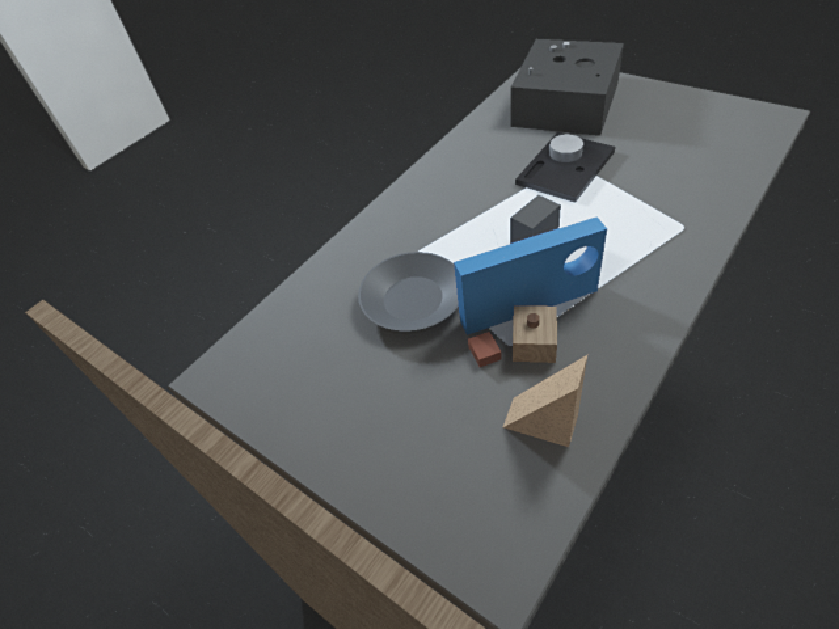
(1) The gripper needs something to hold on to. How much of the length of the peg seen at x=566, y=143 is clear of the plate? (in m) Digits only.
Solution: 0.018
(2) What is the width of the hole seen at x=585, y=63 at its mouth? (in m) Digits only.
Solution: 0.034
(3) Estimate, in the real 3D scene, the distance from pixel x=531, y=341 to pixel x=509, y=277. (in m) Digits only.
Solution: 0.081
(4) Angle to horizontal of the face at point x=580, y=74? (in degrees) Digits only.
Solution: 4
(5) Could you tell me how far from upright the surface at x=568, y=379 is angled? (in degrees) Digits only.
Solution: 33
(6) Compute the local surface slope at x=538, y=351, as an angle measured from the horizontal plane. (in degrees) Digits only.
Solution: 90
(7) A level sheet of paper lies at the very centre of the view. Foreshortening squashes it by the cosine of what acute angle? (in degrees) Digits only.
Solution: 41
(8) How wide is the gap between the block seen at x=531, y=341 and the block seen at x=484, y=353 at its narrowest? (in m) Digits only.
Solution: 0.014
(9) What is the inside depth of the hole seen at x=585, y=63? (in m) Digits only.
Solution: 0.005
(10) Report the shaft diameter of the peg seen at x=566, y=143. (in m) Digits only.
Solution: 0.052
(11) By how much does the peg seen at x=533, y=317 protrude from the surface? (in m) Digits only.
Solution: 0.011
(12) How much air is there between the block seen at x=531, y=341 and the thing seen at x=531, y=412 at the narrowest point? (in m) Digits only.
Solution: 0.052
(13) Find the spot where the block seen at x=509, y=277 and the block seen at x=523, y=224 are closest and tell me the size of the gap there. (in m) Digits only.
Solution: 0.069
